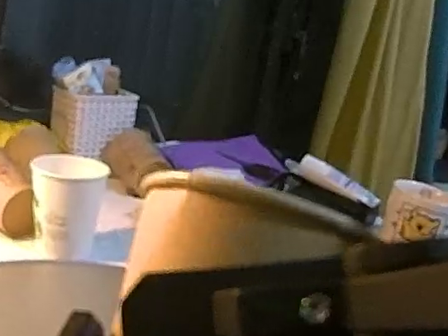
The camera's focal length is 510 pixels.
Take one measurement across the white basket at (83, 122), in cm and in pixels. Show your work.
True size ≈ 11.6 cm
Opposite edges: (50, 121), (133, 126)
Size in the image = √((133 − 50)² + (126 − 121)²) = 83 px
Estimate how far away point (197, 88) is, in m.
1.26
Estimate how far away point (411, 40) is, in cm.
121.4
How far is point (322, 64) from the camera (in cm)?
124.6
